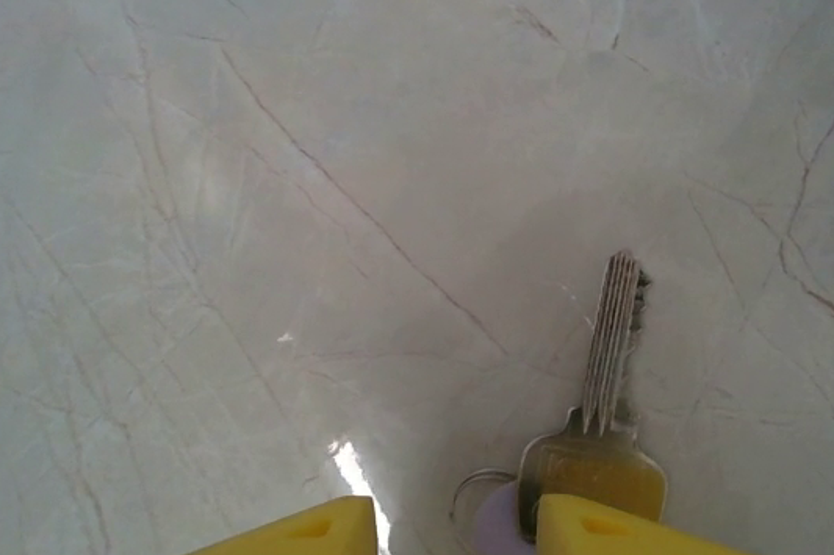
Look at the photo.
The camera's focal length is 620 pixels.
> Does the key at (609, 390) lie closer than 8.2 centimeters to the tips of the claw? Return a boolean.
true
